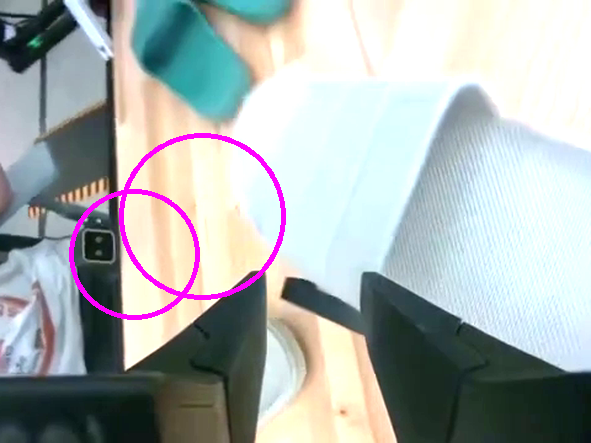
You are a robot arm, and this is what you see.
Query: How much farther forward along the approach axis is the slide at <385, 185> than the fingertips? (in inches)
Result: 2.0 inches ahead.
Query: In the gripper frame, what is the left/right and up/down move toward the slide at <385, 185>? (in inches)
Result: 1.1 inches right and 0.5 inches up in the tool frame.
